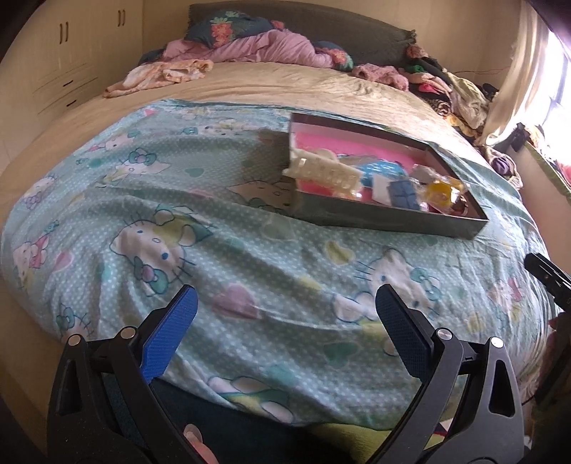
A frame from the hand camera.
Input: I need the actual distance from the spot at 369,354 to the cat-print sheet at 221,257, not the on-screen one.
Output: That's roughly 15.1 cm.
Input: Measure the spot at 438,251 to the bed at 249,82, straight line.
Output: Approximately 75.5 cm.
Input: Find the depth of the spot at 438,251.
Output: The depth is 22.6 cm.
Input: How far off is the cat-print sheet at 221,257 from whoever took this picture?
Output: Depth: 18.5 cm.
Input: Estimate how far the spot at 131,293 lies from the spot at 331,234 in the physical scene.
Output: Looks like 20.1 cm.
Input: which is deeper the bed at 249,82 or the spot at 356,55
Output: The spot at 356,55 is the more distant one.
